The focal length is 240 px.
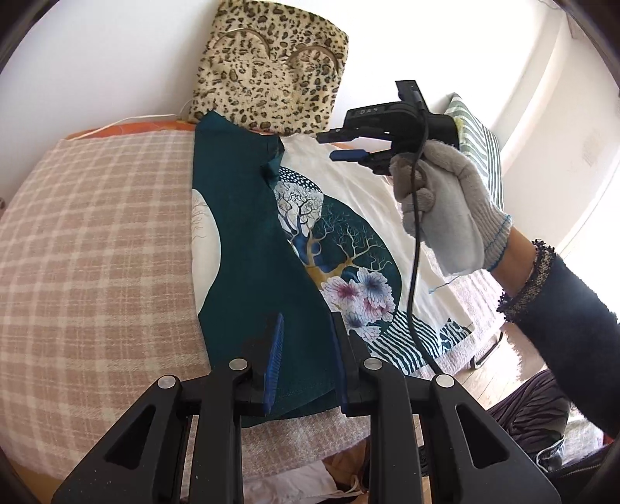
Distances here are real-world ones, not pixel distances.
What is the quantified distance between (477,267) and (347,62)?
0.670 meters

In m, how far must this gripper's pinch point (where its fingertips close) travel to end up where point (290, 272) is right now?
0.111

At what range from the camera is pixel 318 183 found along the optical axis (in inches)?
16.03

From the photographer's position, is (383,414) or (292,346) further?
(292,346)

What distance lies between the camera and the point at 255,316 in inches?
7.74

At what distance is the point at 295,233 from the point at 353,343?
217 mm

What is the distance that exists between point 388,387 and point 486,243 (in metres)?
0.189

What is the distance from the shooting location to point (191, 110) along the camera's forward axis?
0.429m

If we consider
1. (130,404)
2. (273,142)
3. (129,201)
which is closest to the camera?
(130,404)

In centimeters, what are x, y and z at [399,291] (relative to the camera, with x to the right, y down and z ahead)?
(12.2, 4.6, 29.2)

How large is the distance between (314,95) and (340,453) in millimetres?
681

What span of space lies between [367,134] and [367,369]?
0.250 meters

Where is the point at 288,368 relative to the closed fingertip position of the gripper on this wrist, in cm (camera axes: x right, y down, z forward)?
(-1.3, 5.4, 4.2)

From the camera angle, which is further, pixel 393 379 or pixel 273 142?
pixel 273 142

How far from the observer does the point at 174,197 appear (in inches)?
10.54

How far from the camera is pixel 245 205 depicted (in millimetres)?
292

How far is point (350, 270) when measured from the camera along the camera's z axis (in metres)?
0.285

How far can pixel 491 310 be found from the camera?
36.6cm

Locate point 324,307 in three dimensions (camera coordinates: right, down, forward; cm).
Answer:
(1.8, 4.8, 21.8)

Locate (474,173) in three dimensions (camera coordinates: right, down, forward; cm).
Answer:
(16.2, -8.0, 17.7)

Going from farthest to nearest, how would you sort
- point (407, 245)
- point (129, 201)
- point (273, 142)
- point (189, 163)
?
point (273, 142)
point (407, 245)
point (189, 163)
point (129, 201)

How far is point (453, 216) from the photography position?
0.586 feet

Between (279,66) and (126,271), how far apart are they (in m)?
0.548

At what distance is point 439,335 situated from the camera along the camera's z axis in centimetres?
25.7

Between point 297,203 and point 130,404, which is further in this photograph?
point 297,203

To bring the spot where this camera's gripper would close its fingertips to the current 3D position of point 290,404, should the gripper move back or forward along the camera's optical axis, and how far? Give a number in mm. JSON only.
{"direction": "forward", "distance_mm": 23}

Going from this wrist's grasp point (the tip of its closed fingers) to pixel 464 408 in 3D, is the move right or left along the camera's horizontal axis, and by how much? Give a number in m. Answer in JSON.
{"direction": "right", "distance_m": 0.049}
